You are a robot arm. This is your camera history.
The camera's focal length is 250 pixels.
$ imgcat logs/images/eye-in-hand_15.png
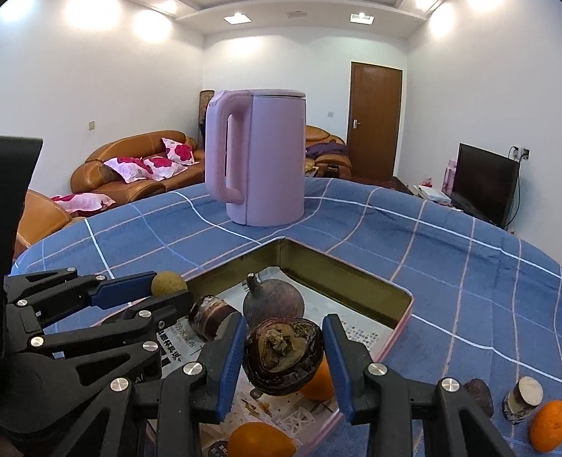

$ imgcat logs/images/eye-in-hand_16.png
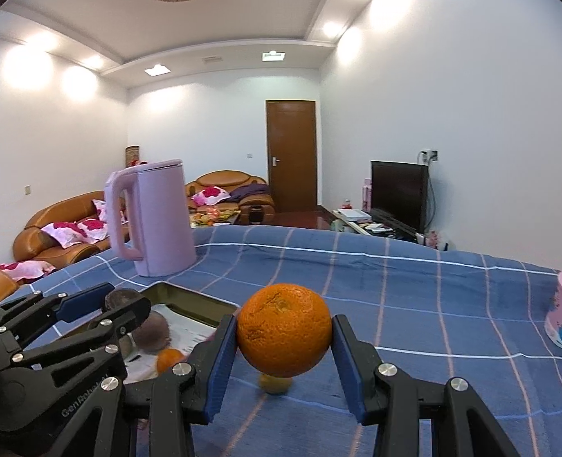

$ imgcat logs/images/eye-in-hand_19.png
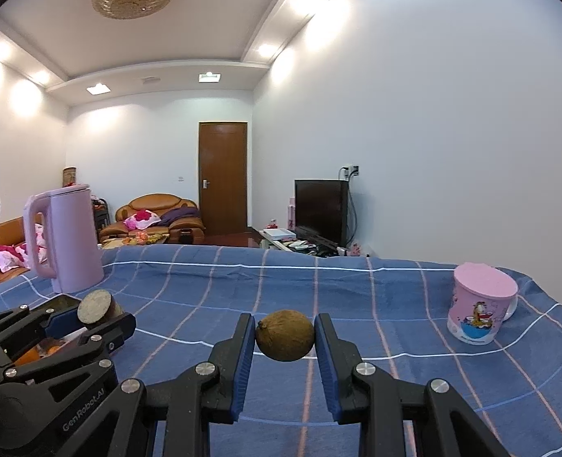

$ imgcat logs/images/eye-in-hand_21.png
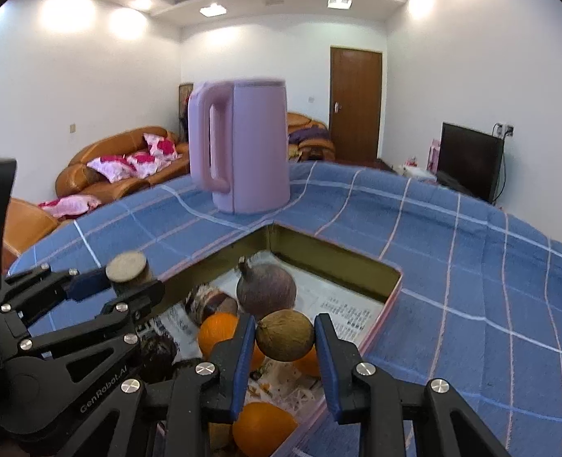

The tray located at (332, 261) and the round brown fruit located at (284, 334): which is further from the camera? tray
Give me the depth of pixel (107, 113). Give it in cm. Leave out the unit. 226.6
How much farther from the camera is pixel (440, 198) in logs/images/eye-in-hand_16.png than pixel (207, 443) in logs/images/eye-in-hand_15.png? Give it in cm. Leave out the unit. 127.7
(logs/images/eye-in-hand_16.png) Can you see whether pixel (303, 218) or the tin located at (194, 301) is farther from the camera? pixel (303, 218)
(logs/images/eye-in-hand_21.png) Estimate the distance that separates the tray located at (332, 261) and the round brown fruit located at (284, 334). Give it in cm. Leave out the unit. 13.9
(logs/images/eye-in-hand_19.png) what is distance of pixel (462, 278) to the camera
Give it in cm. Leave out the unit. 25.8
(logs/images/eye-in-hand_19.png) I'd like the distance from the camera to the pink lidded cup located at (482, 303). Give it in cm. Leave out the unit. 22.0
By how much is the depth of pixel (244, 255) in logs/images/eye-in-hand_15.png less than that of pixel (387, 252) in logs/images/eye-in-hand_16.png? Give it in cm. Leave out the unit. 14.9
